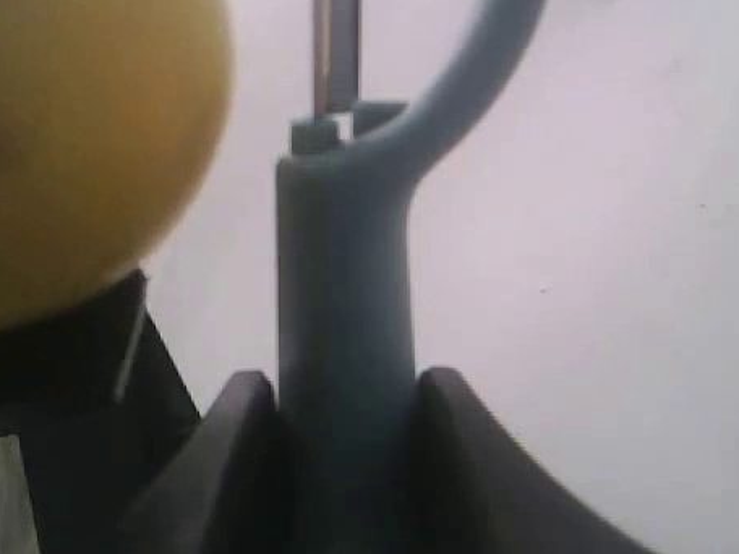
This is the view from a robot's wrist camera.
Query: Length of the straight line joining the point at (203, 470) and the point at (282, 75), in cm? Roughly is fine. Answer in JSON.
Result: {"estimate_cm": 27}
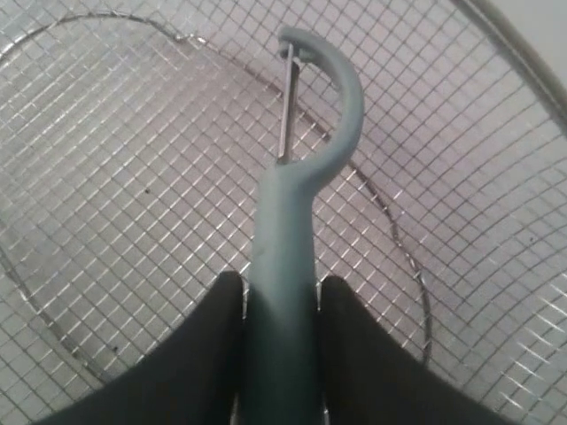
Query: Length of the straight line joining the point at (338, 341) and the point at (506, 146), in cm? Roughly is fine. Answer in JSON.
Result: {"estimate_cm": 14}
